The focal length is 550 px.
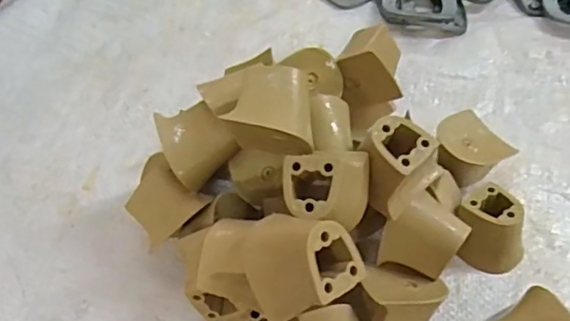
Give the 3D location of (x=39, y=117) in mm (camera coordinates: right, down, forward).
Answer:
(-199, -35, 431)

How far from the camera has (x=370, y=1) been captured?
19.95 inches

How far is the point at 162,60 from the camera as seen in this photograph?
0.467 metres

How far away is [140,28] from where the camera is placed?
1.592 feet

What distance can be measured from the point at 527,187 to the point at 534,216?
22 mm

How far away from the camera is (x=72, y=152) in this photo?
1.335ft

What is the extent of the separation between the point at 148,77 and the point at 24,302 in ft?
0.678

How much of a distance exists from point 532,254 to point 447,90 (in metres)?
0.144

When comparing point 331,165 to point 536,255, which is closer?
point 331,165

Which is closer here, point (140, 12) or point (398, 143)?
point (398, 143)

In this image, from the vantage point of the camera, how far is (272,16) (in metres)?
0.504

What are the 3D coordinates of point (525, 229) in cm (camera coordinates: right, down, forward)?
(15.6, 4.4, 37.4)

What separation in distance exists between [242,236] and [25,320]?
163 mm

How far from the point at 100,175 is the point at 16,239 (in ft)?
0.235

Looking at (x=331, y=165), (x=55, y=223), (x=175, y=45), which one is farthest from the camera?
(x=175, y=45)

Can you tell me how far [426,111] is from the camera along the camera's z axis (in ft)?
1.435

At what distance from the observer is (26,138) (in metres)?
0.415

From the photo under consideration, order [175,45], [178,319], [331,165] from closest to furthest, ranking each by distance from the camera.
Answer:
[331,165]
[178,319]
[175,45]

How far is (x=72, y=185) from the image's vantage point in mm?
388

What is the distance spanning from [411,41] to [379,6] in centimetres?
5.0

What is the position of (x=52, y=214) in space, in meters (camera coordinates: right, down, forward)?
(-0.161, 0.037, 0.371)

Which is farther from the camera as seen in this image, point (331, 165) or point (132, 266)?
point (132, 266)

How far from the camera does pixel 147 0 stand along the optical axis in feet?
1.630
